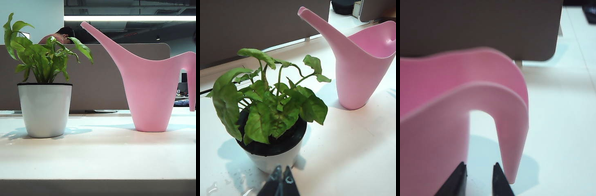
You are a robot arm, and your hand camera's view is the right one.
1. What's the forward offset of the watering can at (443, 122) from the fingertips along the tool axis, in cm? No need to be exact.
Something like 4 cm.
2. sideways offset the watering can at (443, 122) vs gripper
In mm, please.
Maybe 32 mm to the left.
